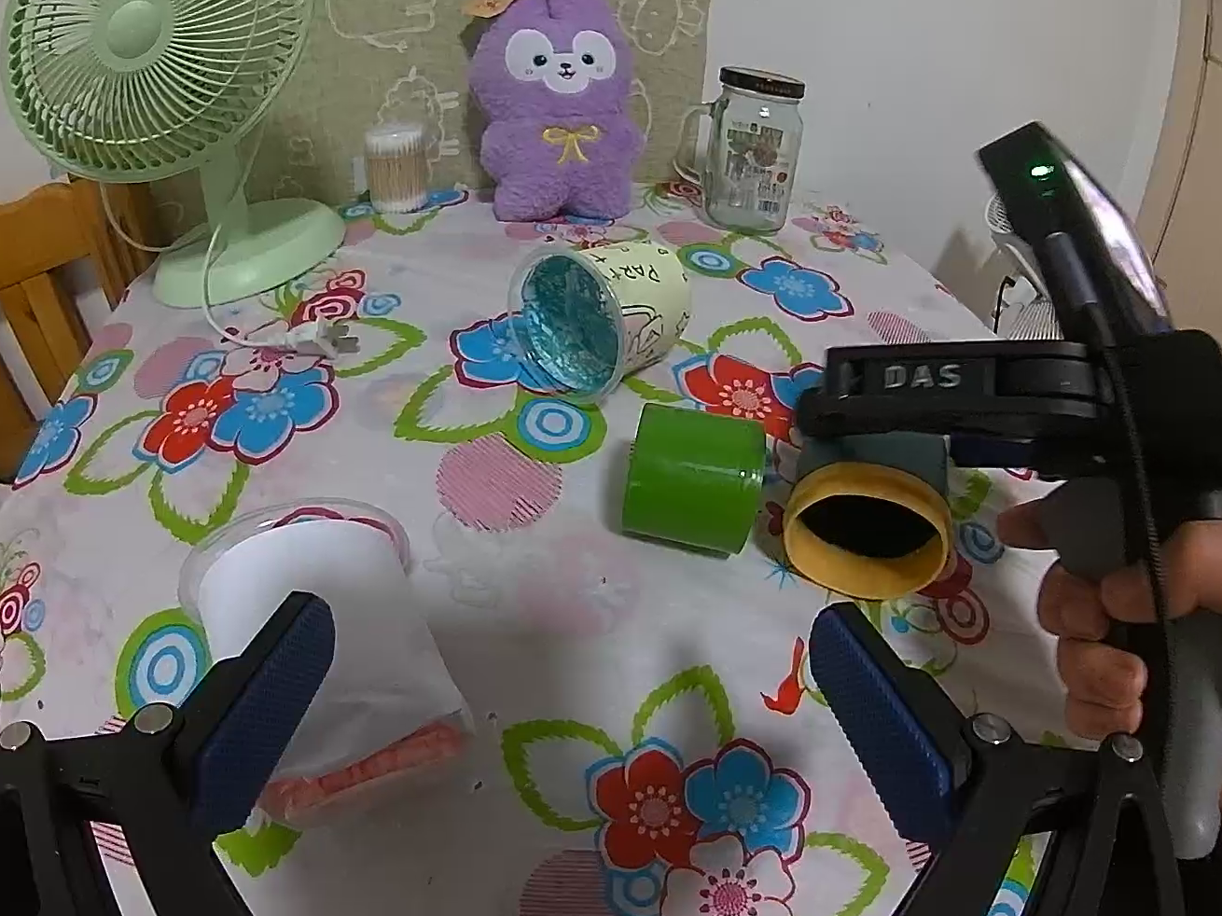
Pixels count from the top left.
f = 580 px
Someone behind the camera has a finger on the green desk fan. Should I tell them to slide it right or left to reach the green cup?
Right

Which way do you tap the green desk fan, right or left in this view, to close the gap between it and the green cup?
Right

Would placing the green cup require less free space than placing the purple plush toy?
Yes

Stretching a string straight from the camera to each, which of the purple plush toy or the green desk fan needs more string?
The purple plush toy

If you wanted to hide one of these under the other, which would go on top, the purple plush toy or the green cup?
The purple plush toy

